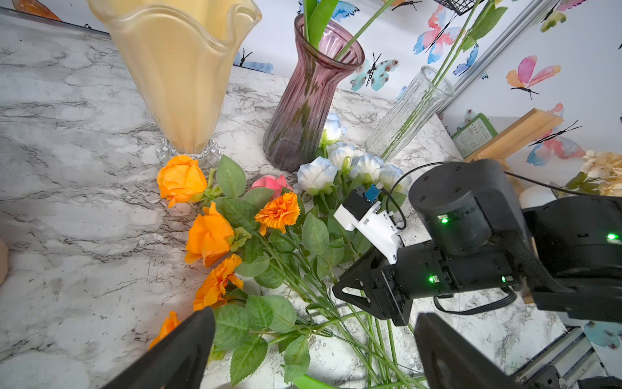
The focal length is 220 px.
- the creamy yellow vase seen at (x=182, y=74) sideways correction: 0.124 metres to the left
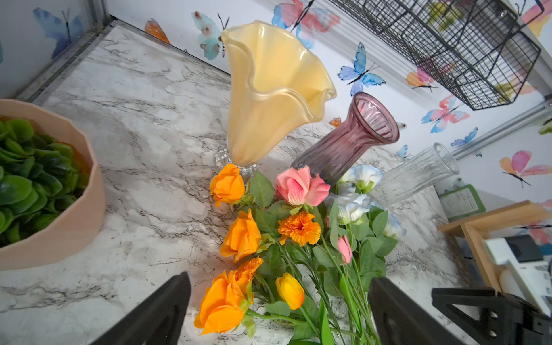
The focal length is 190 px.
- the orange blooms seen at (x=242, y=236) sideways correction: 0.055 metres to the left
